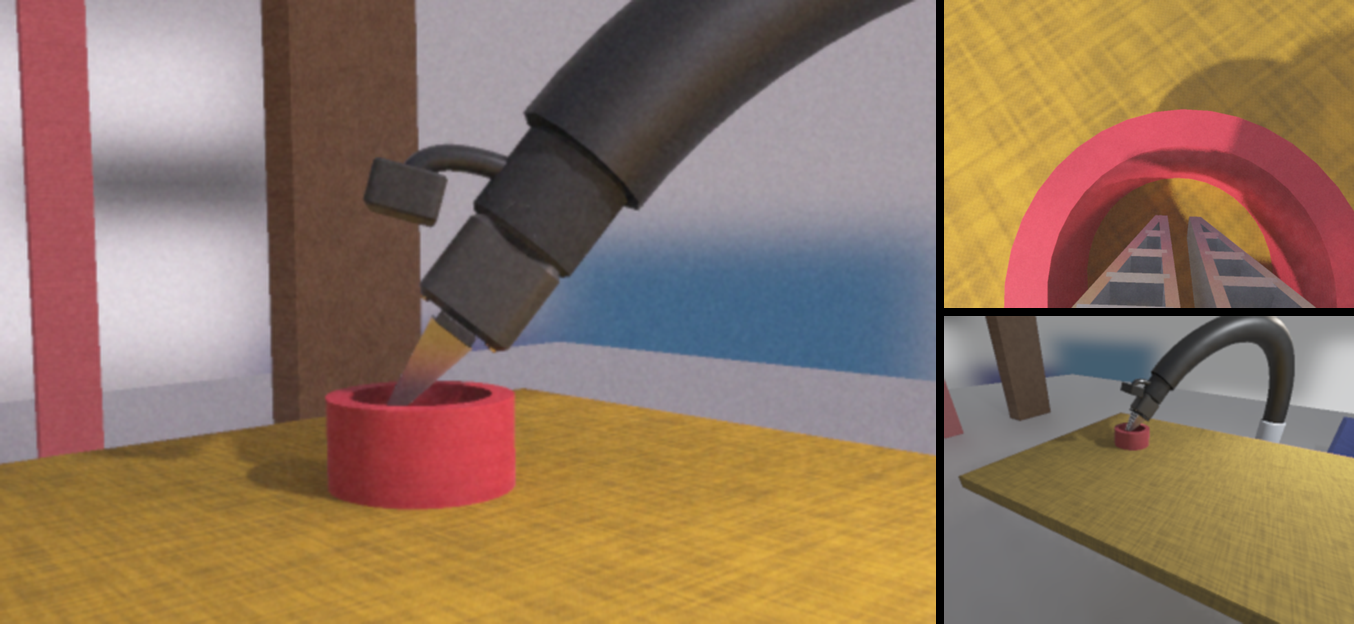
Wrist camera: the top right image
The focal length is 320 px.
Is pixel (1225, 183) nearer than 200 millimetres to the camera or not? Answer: yes
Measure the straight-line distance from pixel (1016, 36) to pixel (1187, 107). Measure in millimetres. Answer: 96 millimetres
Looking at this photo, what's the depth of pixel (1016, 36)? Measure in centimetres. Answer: 16.4 centimetres
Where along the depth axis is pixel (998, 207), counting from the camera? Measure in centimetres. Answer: 14.0 centimetres
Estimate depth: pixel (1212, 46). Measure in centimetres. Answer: 15.8 centimetres
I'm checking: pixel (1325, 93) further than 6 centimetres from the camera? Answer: yes
